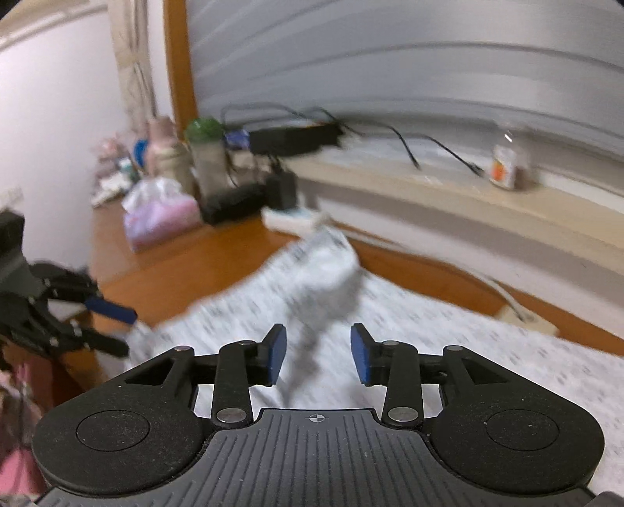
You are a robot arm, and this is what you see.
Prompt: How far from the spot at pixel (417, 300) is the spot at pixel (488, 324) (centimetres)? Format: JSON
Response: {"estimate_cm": 8.0}

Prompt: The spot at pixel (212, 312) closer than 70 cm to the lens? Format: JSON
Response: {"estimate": true}

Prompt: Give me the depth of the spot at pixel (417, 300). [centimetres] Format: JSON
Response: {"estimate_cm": 29.2}

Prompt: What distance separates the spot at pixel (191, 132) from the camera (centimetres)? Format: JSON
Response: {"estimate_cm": 58.0}

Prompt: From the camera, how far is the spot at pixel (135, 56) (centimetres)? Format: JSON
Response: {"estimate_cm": 98.4}

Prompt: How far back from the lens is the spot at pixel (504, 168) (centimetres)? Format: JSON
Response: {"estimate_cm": 27.5}

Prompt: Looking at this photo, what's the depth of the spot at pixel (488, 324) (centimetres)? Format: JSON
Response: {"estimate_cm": 24.5}

